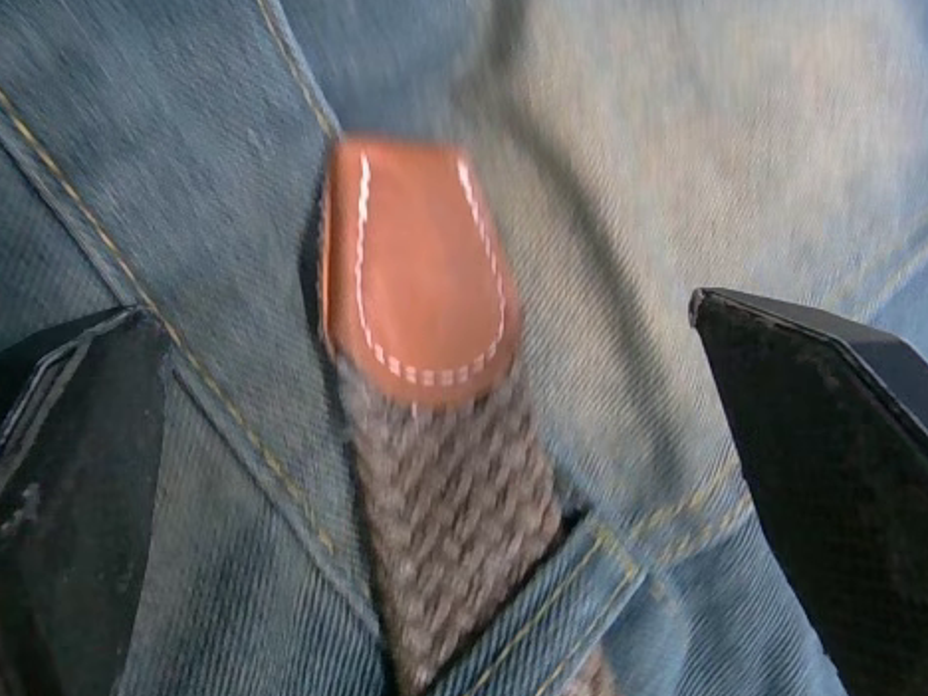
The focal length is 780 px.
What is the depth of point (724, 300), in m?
0.094
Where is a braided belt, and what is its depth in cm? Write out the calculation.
Pixel: (429, 387)
Edges: (386, 141), (483, 629)
Span in pixels = √((483 − 386)² + (629 − 141)²) = 498 px
Real span ≈ 7.1 cm
Depth = focal length × real span ÷ span in pixels = 780 × 7.1 ÷ 498 = 11.1 cm
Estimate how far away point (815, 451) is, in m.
0.079
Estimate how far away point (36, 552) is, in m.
0.064
